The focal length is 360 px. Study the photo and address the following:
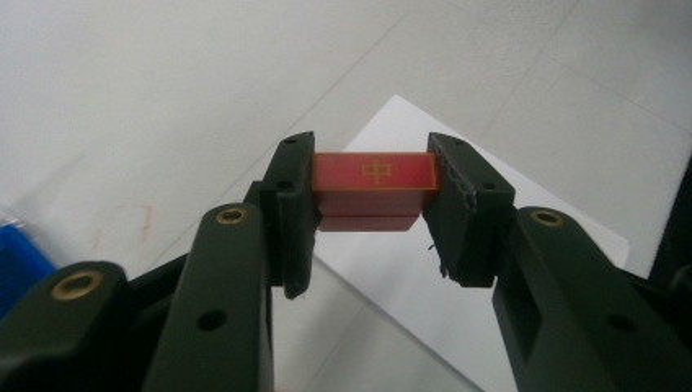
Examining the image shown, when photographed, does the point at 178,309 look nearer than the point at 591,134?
Yes

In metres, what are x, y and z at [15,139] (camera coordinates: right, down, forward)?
(-0.182, -0.031, 0.194)

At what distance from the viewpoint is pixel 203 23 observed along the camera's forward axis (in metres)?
0.238

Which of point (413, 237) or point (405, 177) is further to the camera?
point (413, 237)

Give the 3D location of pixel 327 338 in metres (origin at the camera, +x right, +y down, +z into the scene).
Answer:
(-0.009, 0.064, 0.160)

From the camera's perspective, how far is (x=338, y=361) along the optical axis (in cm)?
15.6

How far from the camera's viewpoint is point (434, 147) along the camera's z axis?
94 millimetres

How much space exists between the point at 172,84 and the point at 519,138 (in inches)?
8.41

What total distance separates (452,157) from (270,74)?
16.9 cm

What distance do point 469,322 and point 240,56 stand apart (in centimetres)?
20.5

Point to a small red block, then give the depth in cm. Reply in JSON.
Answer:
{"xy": [374, 185], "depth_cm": 8.2}

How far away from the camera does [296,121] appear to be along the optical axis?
0.208 m

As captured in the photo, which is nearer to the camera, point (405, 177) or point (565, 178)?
point (405, 177)

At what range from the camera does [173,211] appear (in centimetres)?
18.2

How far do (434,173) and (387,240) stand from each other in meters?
0.095

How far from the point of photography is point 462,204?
7.7 centimetres

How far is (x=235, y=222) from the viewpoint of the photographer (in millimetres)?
72

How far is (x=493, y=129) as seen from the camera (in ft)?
0.701
